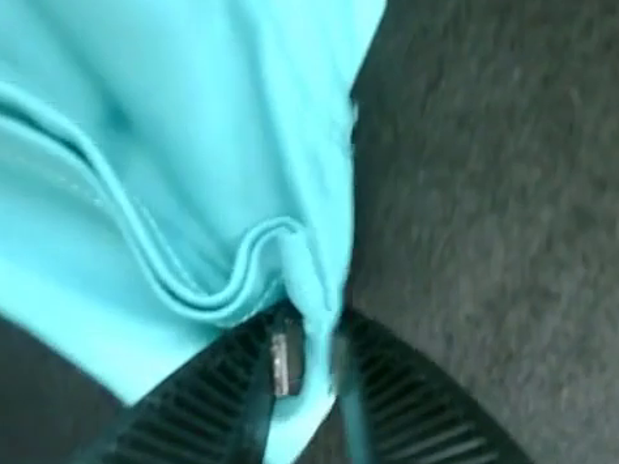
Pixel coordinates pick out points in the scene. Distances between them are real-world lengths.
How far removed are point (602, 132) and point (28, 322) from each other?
0.133m

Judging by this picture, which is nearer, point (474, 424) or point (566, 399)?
point (474, 424)

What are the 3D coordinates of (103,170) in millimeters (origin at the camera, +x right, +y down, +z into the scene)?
(-43, -13, 128)

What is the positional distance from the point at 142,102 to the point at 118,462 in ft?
0.235

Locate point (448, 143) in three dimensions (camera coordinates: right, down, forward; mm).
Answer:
(29, -18, 121)

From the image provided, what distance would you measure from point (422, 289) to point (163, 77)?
0.072 metres

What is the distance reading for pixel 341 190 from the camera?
0.124 metres

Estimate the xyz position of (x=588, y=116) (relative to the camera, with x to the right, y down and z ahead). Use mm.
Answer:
(56, -23, 117)

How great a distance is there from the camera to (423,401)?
9.7cm

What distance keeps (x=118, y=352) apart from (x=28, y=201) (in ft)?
0.128

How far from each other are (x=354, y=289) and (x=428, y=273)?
0.017m

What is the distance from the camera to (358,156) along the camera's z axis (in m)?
0.122

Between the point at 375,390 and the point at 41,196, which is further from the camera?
the point at 41,196

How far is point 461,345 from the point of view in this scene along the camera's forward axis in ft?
0.457

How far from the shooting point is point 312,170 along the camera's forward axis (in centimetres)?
12.3

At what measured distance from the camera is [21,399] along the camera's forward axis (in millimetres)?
154

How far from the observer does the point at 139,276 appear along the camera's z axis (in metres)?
0.135

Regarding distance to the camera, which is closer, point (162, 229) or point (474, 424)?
point (474, 424)

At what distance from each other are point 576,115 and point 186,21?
8.0 cm

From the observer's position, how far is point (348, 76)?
4.57 inches

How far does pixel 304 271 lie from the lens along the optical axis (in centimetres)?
12.9
